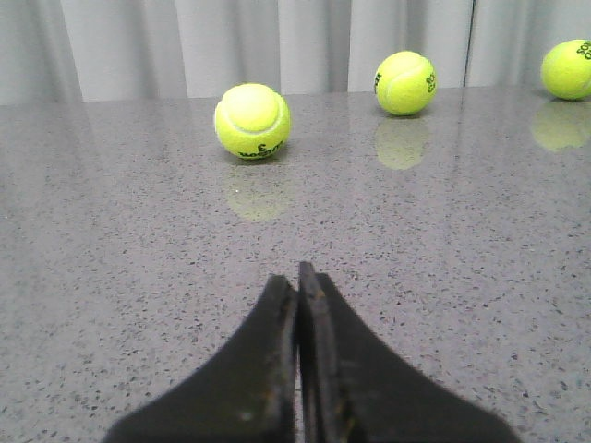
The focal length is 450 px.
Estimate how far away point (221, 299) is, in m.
0.238
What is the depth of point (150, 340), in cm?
21.3
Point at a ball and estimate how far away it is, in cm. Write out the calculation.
Position in the image: (251, 119)
Edges: (214, 121), (290, 121)
Size in the image = 290 - 214 = 76 px
Actual size ~ 6.6 cm
Depth = focal length * actual size / size in the image = 450 * 6.6 / 76 = 39.1 cm
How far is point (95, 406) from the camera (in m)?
0.182
